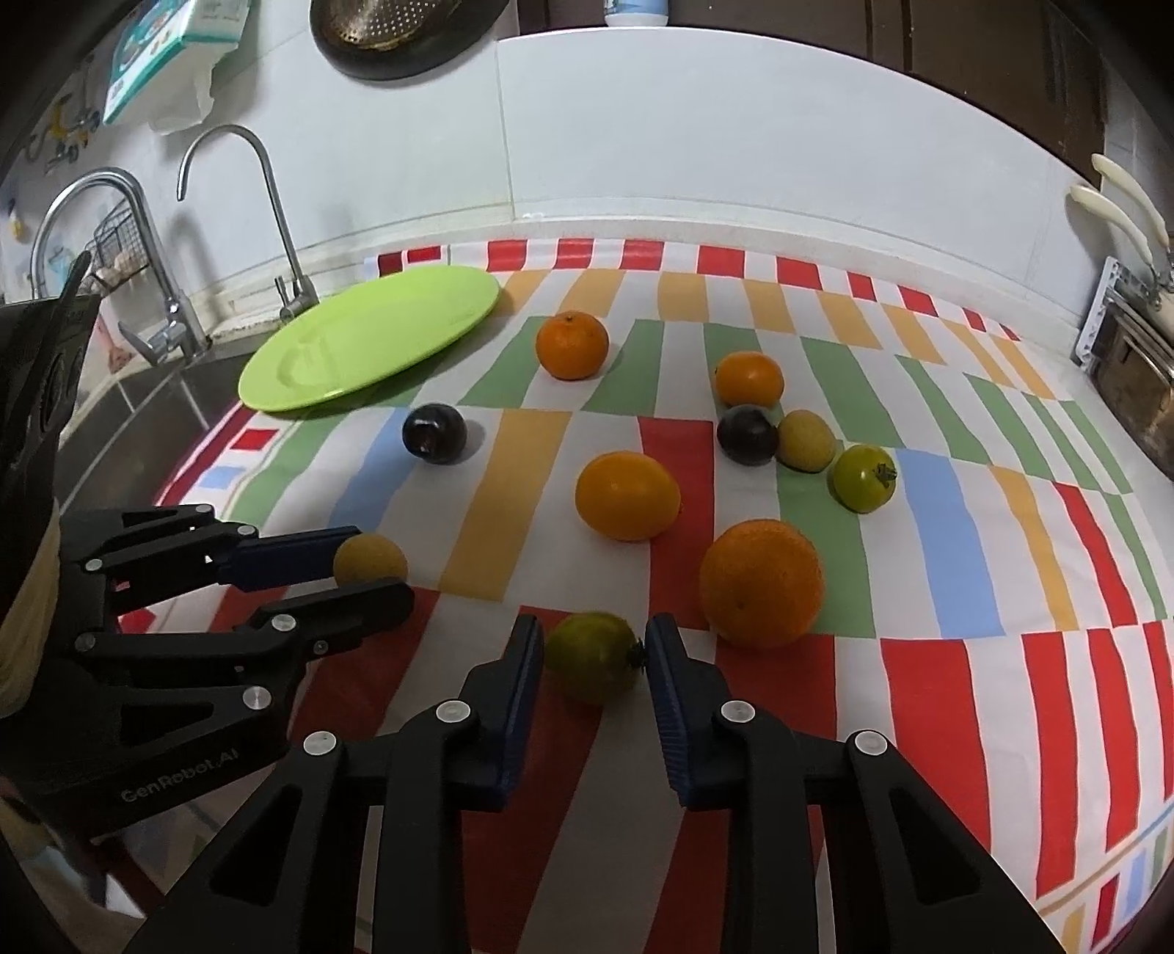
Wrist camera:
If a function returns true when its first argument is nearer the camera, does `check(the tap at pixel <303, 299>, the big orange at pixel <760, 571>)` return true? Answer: no
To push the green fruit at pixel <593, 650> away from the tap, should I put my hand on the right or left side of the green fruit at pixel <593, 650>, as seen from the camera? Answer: left
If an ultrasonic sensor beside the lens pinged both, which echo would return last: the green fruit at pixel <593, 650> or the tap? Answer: the tap
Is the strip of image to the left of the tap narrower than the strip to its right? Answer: yes
